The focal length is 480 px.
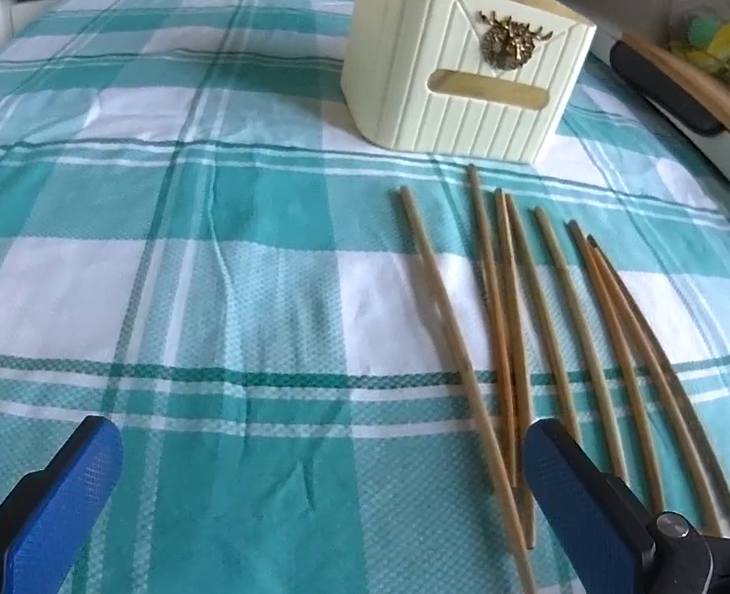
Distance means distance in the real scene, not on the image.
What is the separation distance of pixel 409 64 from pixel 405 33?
21mm

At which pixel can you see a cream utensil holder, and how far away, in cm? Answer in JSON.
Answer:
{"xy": [464, 72], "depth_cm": 28.8}

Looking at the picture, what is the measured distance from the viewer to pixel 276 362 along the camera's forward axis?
0.194 meters

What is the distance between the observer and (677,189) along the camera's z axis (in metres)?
0.406

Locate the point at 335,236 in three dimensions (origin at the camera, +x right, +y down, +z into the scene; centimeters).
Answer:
(-1.6, -3.2, 25.3)

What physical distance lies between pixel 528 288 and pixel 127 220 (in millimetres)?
221

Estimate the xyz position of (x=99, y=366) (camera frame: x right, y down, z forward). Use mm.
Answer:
(-107, 29, 172)

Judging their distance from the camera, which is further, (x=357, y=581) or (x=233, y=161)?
(x=233, y=161)

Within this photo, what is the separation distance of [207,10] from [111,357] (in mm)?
488

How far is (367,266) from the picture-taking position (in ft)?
0.796

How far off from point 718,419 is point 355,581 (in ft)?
0.748

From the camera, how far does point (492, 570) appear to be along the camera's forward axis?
151 millimetres

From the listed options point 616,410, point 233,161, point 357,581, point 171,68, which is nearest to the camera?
point 357,581

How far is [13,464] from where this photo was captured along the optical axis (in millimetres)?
135

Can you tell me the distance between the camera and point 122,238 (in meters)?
0.221

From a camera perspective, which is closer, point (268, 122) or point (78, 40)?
point (268, 122)

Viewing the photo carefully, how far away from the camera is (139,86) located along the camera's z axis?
12.97 inches

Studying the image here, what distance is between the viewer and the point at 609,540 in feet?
0.234
